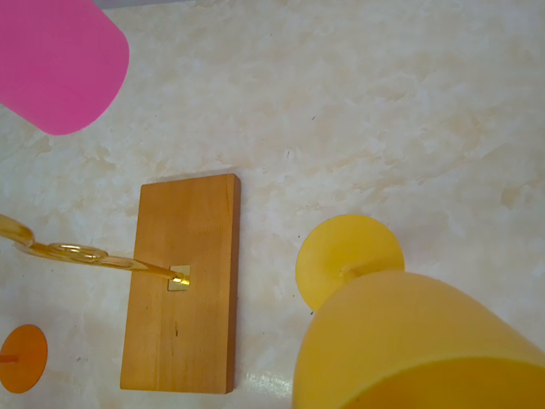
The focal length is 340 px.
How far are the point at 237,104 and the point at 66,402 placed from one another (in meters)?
0.381

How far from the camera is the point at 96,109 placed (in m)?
0.208

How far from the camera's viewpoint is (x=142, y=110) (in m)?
0.478

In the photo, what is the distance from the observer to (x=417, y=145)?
345 millimetres

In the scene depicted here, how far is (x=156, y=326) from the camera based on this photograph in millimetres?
346

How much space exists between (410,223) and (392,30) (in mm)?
214

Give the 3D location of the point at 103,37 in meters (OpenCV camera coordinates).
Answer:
(-0.095, -0.086, 0.204)

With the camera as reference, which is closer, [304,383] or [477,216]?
[304,383]

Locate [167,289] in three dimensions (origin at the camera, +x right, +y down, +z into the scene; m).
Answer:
(-0.112, 0.086, 0.357)

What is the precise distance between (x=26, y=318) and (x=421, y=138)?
0.512 metres

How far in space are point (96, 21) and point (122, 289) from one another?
28.4 centimetres

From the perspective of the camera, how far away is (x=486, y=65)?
0.350 meters

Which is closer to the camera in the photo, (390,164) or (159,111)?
(390,164)

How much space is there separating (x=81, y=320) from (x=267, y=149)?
0.292 m

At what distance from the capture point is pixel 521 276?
27.9 centimetres

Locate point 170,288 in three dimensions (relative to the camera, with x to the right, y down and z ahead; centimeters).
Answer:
(-10.7, 8.5, 35.5)

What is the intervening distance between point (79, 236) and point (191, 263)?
0.184 m

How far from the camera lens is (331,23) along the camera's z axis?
426 mm

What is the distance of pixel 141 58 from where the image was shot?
509 millimetres

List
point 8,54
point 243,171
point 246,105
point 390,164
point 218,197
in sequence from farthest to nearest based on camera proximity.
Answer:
point 246,105 > point 243,171 > point 218,197 > point 390,164 > point 8,54

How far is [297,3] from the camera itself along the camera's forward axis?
0.452 metres

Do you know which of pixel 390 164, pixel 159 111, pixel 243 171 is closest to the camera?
pixel 390 164

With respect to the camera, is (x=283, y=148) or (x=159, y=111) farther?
(x=159, y=111)
